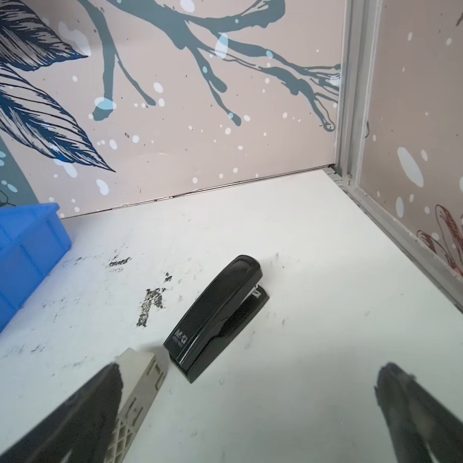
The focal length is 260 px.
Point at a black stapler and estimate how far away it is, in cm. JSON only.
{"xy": [219, 316], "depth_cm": 20.9}
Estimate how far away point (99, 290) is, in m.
0.301
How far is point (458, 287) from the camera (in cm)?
30.1
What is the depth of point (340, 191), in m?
0.410
